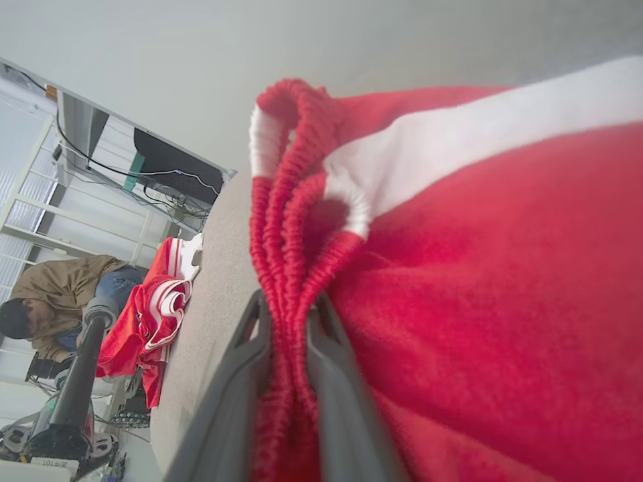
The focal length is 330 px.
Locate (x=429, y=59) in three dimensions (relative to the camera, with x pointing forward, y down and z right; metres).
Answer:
(0.240, -0.121, 0.071)

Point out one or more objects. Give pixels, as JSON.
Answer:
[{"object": "gathered elastic waistband", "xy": [285, 201]}]

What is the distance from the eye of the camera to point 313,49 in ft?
2.149

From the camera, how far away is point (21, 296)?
5.959ft

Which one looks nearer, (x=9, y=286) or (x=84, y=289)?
(x=84, y=289)

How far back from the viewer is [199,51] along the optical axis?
2.276 feet

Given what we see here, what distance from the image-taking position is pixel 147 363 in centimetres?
47.1

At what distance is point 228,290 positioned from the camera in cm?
35.4

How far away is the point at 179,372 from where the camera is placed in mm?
407

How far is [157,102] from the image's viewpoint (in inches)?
33.73

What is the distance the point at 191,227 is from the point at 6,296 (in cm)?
154.7

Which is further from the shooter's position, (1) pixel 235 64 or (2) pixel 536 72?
(1) pixel 235 64

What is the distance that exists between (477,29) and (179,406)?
44.6 cm

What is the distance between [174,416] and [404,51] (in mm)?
449

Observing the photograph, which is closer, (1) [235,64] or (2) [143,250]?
(1) [235,64]

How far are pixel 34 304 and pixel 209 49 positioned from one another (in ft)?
6.586

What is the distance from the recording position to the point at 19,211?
226.5 centimetres

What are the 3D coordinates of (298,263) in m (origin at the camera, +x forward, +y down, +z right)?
(0.095, 0.007, -0.007)
